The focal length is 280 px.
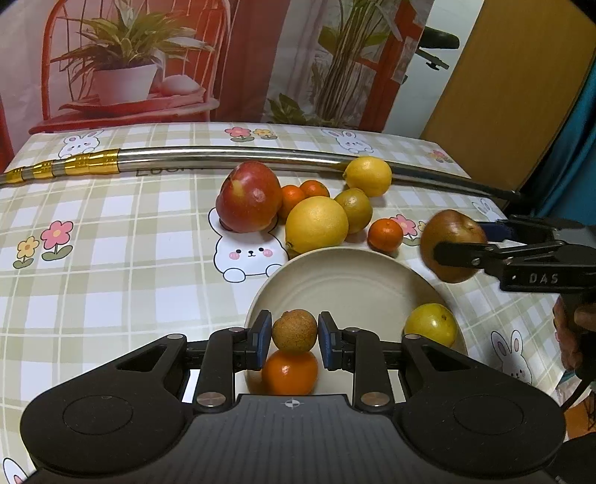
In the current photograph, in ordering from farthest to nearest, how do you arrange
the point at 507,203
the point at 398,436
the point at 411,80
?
1. the point at 411,80
2. the point at 507,203
3. the point at 398,436

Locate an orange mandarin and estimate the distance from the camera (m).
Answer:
(289, 372), 0.158 m

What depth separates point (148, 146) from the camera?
1.086 feet

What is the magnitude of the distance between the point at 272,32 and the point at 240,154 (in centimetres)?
37.5

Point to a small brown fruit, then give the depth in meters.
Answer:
[295,330], 0.143 meters

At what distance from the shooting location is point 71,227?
0.218 m

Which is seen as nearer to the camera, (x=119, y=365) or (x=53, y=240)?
(x=119, y=365)

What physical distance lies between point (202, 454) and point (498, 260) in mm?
209

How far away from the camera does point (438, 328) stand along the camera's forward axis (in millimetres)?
195

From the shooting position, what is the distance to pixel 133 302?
196 millimetres

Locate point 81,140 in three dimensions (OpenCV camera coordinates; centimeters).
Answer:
(-32.6, -17.1, 31.2)

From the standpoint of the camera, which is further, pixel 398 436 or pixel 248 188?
pixel 248 188

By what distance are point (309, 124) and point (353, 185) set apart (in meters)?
0.425

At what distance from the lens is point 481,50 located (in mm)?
409

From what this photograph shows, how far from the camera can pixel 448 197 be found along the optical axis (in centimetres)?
42.9

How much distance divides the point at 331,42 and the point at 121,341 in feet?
2.243

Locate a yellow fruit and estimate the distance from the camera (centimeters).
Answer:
[431,324], 19.9 centimeters

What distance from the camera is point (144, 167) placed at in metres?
0.287

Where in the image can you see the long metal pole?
[231,155]

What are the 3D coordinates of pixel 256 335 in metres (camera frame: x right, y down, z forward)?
(-0.015, 0.034, 0.108)

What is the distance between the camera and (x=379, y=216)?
34.1cm

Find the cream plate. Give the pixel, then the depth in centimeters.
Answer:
(346, 276), 25.3 centimeters

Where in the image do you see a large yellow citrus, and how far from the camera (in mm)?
(317, 225), 241 mm
